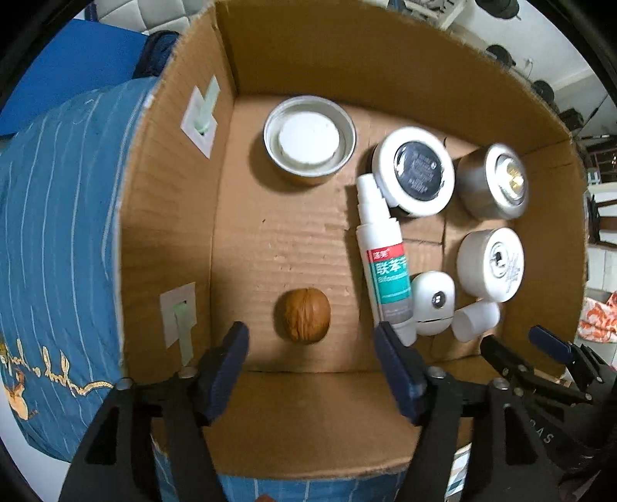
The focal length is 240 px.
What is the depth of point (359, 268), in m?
0.180
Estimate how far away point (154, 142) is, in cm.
7.4
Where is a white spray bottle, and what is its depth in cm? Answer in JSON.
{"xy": [383, 254], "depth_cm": 15.3}
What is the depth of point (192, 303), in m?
0.133
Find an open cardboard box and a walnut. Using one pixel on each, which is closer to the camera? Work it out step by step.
Open cardboard box: pixel (173, 216), depth ≈ 10.3 cm
Walnut: pixel (303, 315), depth ≈ 14.9 cm
Depths: 10.3 < 14.9
Answer: open cardboard box
